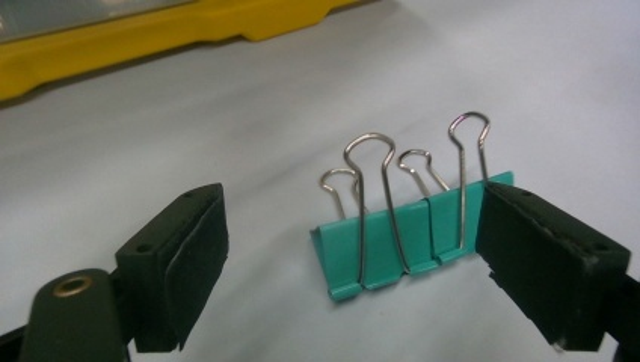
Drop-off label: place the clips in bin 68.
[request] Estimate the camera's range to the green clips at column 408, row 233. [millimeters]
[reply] 122
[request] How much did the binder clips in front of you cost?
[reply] I can't tell from the photo
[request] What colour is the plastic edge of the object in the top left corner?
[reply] Yellow
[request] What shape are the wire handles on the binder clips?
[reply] Rounded open loops
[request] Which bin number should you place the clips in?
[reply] Bin 68
